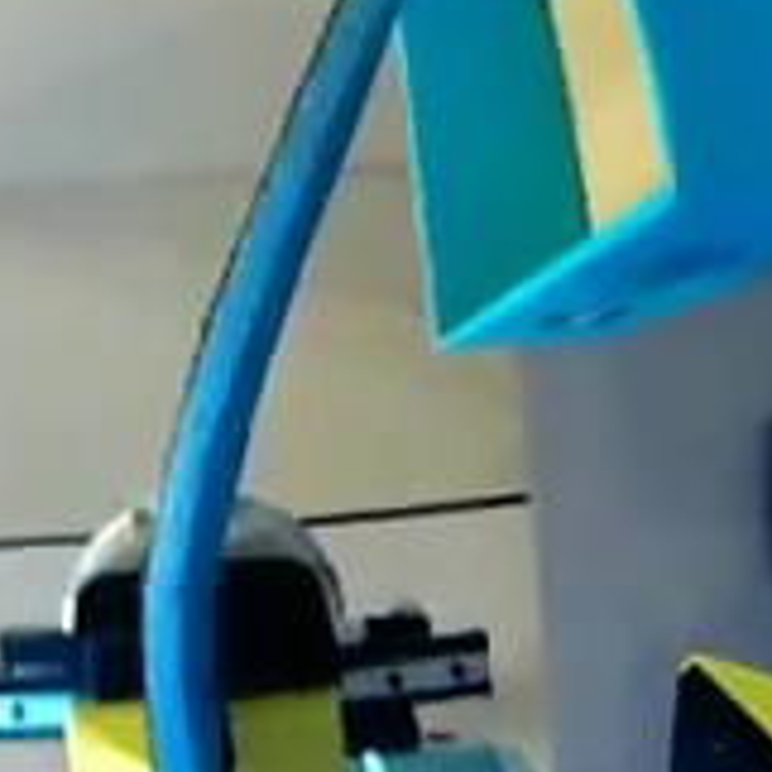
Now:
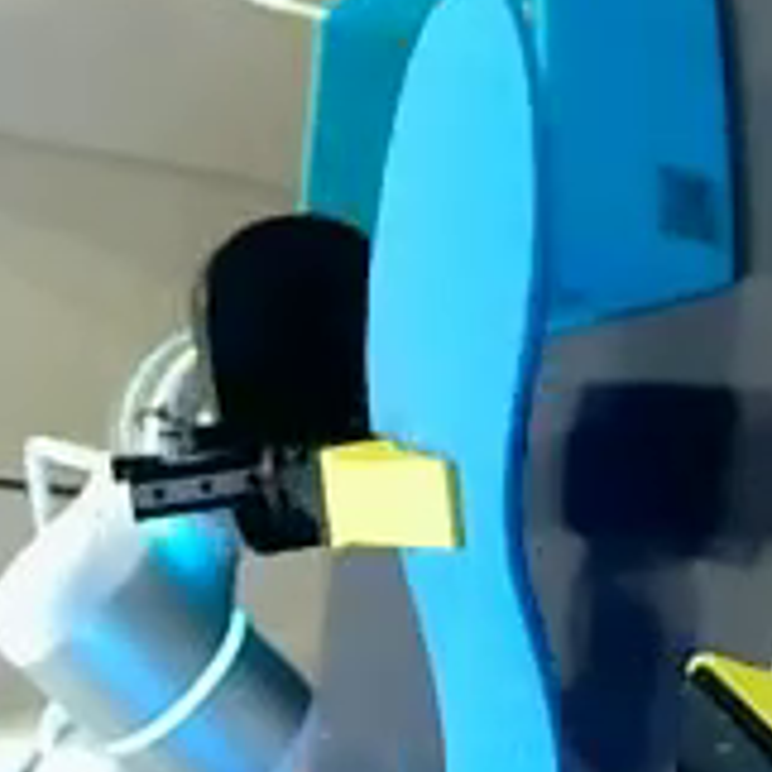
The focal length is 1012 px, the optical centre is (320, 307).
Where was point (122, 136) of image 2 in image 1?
[249, 152]
